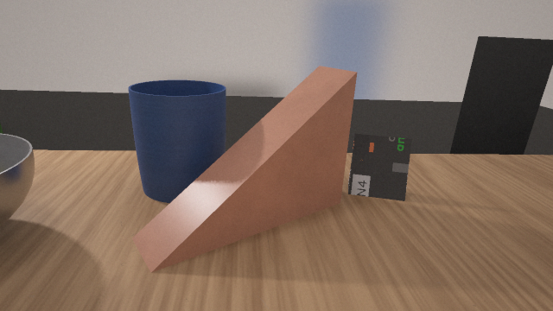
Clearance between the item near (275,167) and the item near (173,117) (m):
0.025 metres
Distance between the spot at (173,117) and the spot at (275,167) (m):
0.095 metres
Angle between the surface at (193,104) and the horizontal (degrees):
90°
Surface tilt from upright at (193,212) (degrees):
56°
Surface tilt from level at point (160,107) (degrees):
90°
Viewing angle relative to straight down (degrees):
69°
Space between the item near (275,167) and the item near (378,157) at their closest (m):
0.021 metres
